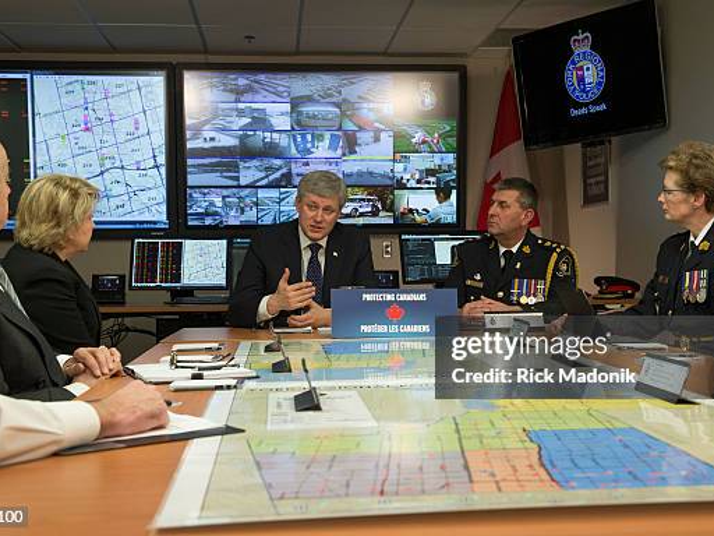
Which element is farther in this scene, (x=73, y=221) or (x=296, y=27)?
(x=296, y=27)

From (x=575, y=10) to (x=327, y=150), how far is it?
1.87 metres

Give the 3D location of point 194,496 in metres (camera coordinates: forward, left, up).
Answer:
(0.88, 0.17, -0.24)

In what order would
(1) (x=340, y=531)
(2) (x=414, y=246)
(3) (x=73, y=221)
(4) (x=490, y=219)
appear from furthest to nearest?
(2) (x=414, y=246) → (4) (x=490, y=219) → (3) (x=73, y=221) → (1) (x=340, y=531)

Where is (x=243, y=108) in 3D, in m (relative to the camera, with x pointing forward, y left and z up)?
(5.78, 0.79, 1.11)

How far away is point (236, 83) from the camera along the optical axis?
578 cm

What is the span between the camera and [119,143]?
18.9 feet

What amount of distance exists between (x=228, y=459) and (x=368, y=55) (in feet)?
17.1

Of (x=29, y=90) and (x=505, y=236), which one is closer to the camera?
(x=505, y=236)

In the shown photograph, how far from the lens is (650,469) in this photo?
0.94 metres

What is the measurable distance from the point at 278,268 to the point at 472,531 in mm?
2599

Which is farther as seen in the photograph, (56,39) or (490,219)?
(56,39)

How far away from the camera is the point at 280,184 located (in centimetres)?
580

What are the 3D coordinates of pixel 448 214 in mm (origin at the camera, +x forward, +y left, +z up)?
(5870, -647, 380)

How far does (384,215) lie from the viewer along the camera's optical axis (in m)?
5.85

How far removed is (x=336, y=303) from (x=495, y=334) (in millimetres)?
1405

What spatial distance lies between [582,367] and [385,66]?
4813 mm

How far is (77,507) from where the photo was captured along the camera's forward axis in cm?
89

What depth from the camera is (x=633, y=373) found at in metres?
1.40

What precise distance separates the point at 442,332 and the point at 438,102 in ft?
15.3

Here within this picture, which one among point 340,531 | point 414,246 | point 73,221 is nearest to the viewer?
point 340,531

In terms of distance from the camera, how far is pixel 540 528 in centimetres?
80

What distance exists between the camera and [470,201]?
6.04m
